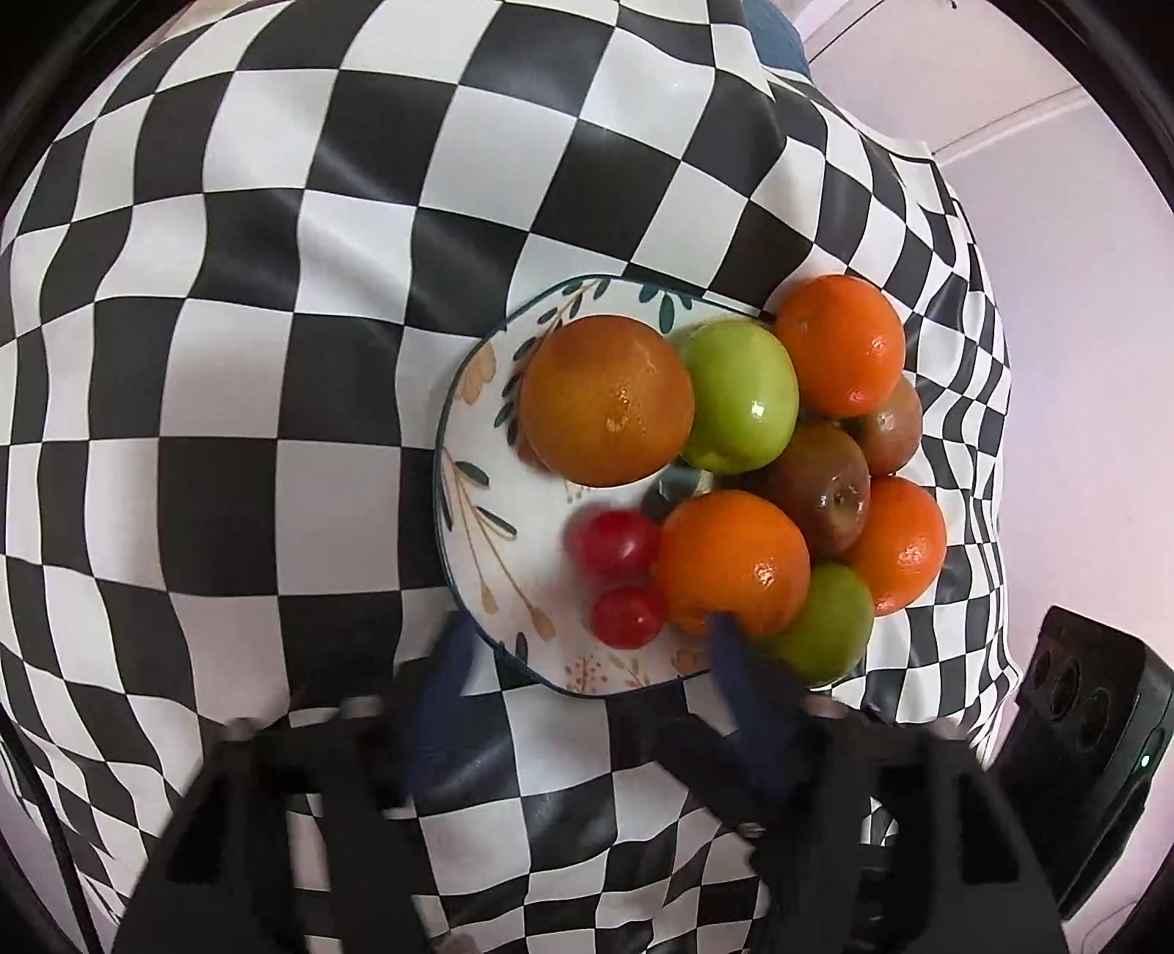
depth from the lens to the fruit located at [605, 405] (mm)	119
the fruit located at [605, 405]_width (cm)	5.2
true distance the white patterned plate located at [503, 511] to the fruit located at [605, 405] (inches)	2.2
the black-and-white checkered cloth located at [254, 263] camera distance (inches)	3.8
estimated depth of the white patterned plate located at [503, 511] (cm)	15.2
